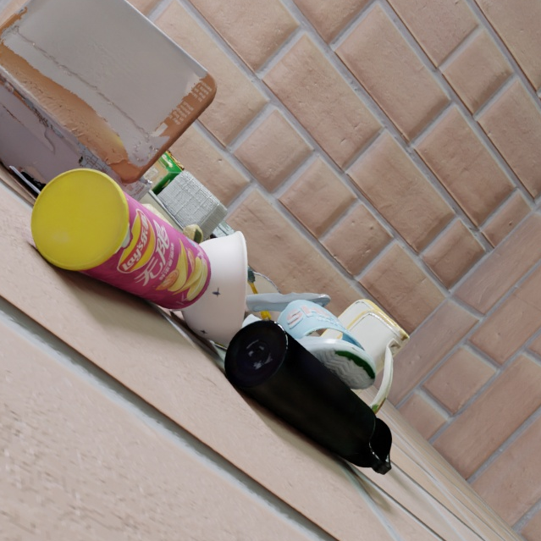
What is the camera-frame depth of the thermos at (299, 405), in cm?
77.6
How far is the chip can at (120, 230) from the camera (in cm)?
62.7
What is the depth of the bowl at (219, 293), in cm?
76.6
